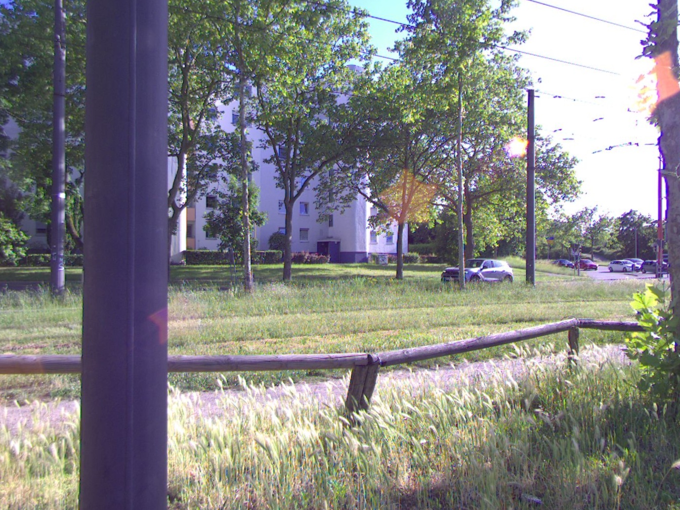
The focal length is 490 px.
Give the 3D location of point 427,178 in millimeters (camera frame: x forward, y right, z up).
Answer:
(37394, 6673, 5631)

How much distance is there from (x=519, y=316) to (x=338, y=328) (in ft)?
14.6

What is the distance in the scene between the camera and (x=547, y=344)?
7.63 metres

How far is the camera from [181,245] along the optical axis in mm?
40492

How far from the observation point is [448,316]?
33.4ft

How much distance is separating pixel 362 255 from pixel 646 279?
158ft

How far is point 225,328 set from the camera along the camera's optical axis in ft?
26.8

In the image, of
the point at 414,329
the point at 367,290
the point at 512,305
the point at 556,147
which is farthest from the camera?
the point at 556,147

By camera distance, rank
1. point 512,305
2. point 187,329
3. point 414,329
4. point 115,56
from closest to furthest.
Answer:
point 115,56
point 187,329
point 414,329
point 512,305

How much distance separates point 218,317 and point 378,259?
125ft

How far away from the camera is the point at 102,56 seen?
176cm

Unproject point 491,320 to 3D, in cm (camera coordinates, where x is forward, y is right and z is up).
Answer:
(986, 300, -126)

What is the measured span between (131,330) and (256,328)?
200cm

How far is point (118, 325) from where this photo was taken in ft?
27.4

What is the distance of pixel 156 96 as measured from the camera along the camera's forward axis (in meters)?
1.93

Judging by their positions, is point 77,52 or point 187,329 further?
point 187,329

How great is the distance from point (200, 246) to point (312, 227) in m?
15.8

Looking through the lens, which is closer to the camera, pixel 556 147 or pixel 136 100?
pixel 136 100

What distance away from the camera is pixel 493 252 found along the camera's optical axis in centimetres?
6753

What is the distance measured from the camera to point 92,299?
12.4 m

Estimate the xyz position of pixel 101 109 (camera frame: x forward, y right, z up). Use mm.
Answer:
(1762, -887, 519)

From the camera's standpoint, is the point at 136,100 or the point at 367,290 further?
the point at 367,290

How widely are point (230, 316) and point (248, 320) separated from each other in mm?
1490
